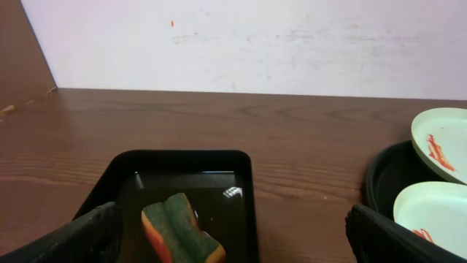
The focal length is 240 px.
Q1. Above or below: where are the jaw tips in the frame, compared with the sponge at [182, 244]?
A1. above

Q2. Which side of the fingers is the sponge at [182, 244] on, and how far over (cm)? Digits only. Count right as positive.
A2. -5.0

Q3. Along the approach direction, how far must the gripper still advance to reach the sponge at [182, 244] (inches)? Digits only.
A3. 3.3

